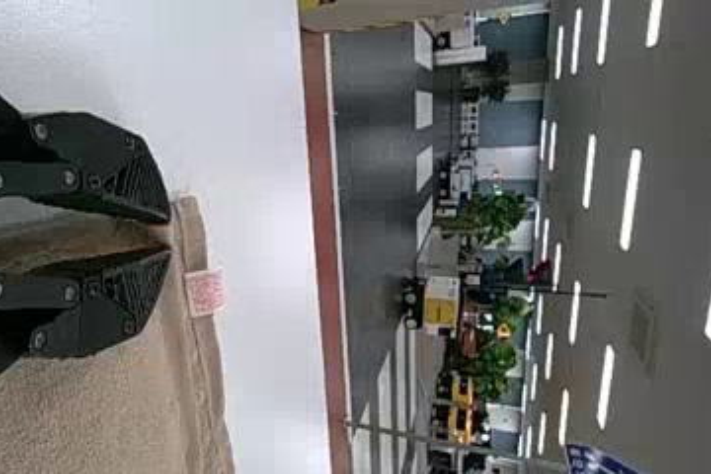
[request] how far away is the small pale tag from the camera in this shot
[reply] about 243 millimeters
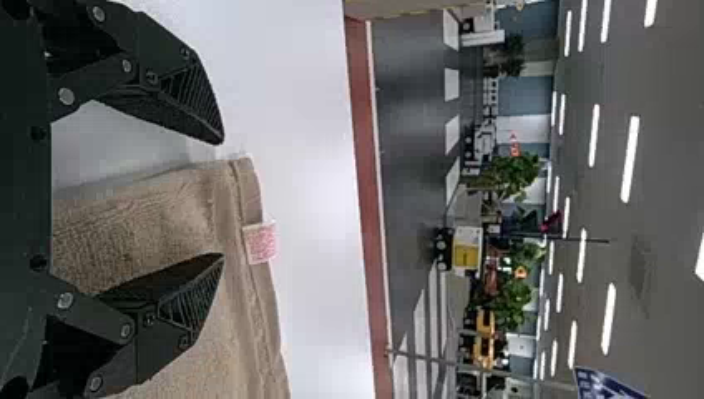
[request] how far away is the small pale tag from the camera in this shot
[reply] about 231 millimeters
